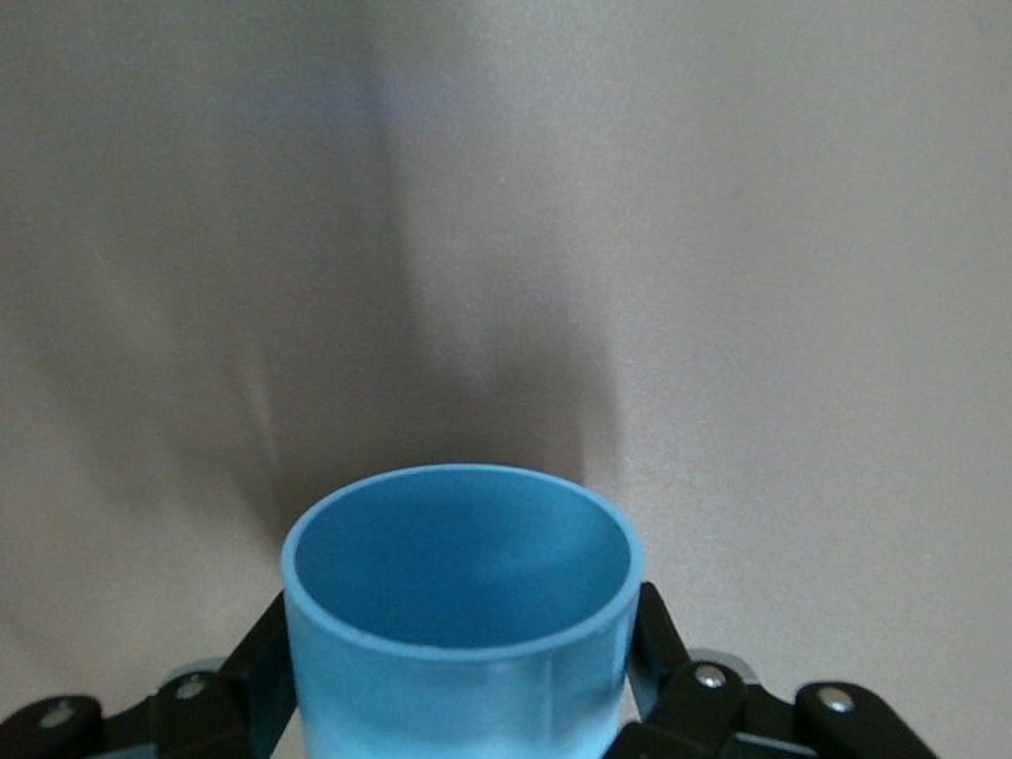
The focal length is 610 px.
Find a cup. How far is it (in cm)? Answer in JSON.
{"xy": [462, 596], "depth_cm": 17.2}
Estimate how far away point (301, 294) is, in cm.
16.1
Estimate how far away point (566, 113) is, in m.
0.16
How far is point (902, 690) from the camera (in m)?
0.20
